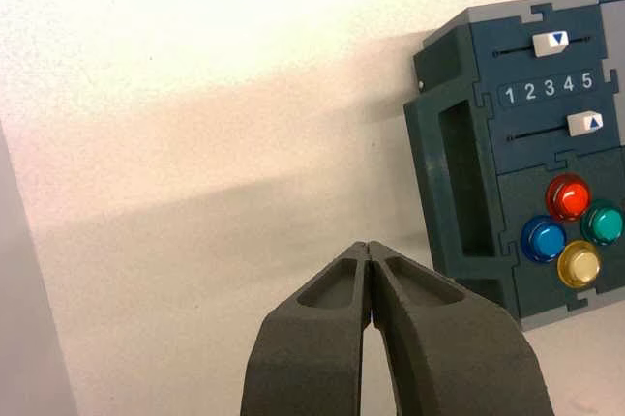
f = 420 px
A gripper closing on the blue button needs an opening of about 0.029 m.
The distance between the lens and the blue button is 0.275 m.
